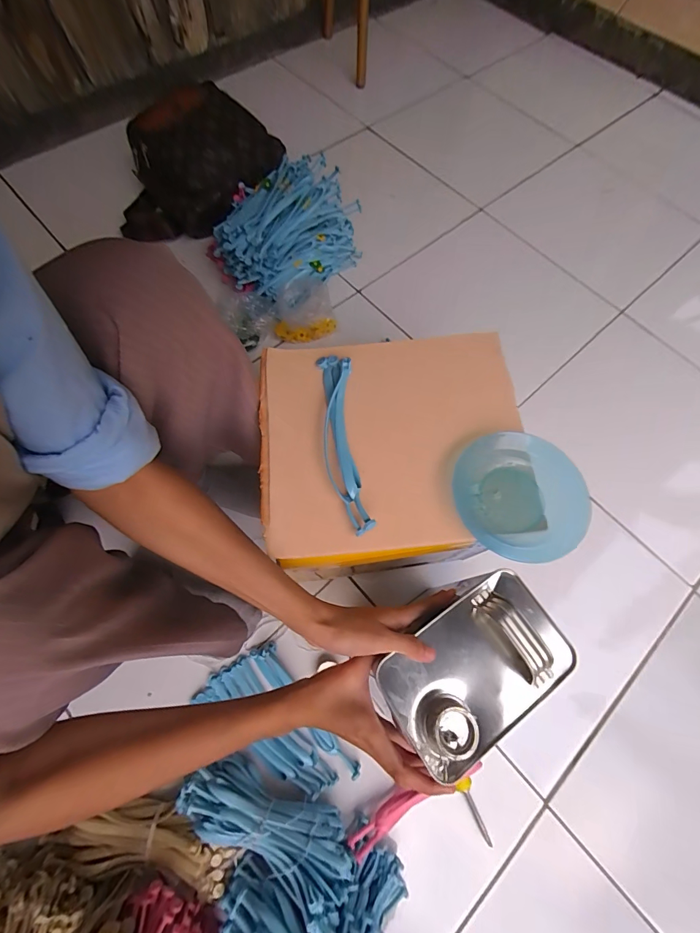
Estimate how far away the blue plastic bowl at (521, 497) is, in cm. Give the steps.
Opposite edges: (453, 497), (590, 497)
Actual size ~ 13.6 cm
Size in pixels = 590 - 453 = 137 px
Focal length ~ 380 px
Depth = focal length * actual size / size in pixels = 380 * 13.6 / 137 = 37.7 cm
